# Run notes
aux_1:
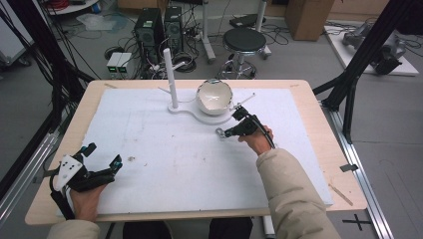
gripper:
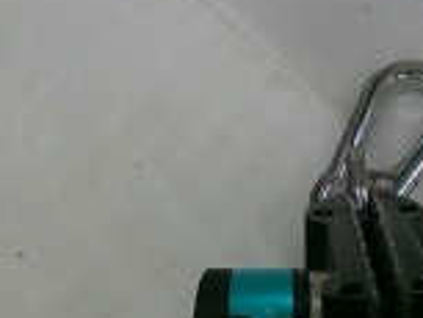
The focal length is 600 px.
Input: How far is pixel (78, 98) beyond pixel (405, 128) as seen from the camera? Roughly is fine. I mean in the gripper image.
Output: around 0.04 meters
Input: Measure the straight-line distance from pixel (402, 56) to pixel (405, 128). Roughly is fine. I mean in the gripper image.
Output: around 0.02 meters
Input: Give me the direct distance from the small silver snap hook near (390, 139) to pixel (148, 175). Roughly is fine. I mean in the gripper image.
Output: around 0.06 meters
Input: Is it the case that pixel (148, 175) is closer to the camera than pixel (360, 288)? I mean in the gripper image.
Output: no
